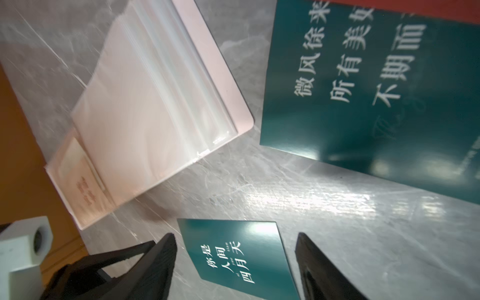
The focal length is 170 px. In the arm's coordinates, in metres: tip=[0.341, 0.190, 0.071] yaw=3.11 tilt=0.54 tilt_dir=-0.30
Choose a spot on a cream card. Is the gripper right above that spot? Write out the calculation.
Cream card: at (78, 176)
Spot straight below the gripper: (271, 188)
Gap right in the image ≈ -0.347 m
Gap up in the image ≈ -0.070 m (as if seen from straight overhead; perspective puts the point's pixel above the landing spot)
Image right, in the arm's axes = (cos(yaw), sin(yaw)) = (cos(3.11), sin(3.11)) = (-1.000, 0.032)
Image up, in the arm's axes = (-sin(yaw), cos(yaw)) = (-0.032, -1.000)
Move = gap right × image right + gap up × image up = -0.347 × (-1.000, 0.032) + (-0.070) × (-0.032, -1.000) = (0.349, 0.059) m
New position = tip + move = (0.341, 0.190) + (0.349, 0.059) = (0.690, 0.249) m
Distance to move = √(0.349² + 0.059²) = 0.354 m
Lined up (within 0.02 m)? 0.354 ≥ 0.02, so no
